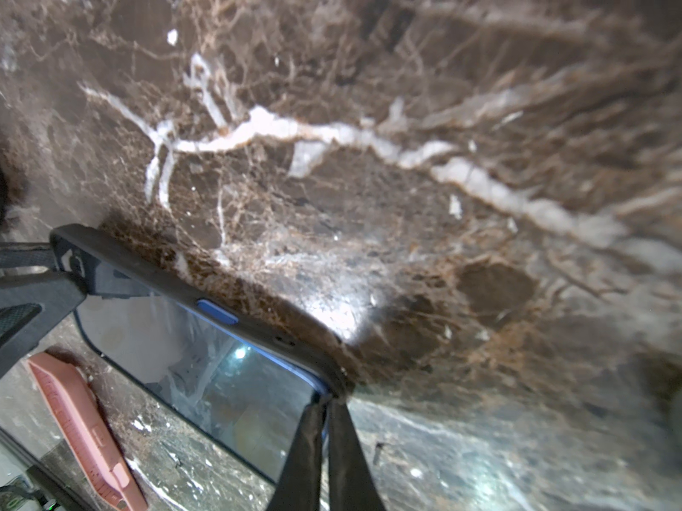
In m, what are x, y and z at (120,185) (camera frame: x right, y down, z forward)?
(-0.094, -0.028, 0.116)

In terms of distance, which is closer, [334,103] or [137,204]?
[334,103]

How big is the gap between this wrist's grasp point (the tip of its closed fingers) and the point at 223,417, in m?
0.062

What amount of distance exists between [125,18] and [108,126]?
0.126ft

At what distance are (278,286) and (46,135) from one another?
135 mm

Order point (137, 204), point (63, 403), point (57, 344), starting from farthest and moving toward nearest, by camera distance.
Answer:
point (63, 403)
point (57, 344)
point (137, 204)

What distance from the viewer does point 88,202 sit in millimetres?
130

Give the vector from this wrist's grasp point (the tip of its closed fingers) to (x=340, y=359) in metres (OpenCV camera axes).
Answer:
(0.006, -0.016, 0.004)

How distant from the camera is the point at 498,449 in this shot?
8.6 centimetres

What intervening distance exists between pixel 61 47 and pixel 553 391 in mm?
195

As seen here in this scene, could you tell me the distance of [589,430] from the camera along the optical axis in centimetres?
7.4

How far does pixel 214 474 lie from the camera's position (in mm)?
167

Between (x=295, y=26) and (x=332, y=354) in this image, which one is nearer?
(x=295, y=26)

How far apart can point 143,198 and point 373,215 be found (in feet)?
0.318

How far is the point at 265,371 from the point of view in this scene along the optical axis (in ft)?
0.362

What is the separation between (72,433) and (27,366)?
0.080m

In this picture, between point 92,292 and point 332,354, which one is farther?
point 92,292

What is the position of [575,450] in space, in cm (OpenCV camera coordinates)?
(6.0, 4.7, 7.7)

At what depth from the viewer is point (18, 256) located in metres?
0.127

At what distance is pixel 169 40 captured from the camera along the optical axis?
0.278 ft

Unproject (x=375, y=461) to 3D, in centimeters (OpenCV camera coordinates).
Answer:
(1.3, 7.2, 10.8)

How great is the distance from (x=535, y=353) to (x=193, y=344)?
122 millimetres

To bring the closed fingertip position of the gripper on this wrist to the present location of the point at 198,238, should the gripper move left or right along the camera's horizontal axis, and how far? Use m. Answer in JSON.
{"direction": "left", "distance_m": 0.049}

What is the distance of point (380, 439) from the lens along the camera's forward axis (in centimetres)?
10.3

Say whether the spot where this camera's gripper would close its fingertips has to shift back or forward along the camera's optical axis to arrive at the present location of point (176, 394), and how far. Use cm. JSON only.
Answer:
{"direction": "forward", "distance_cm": 4.2}

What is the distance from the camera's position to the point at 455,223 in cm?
7.0

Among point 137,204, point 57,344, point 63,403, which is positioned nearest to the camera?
point 137,204
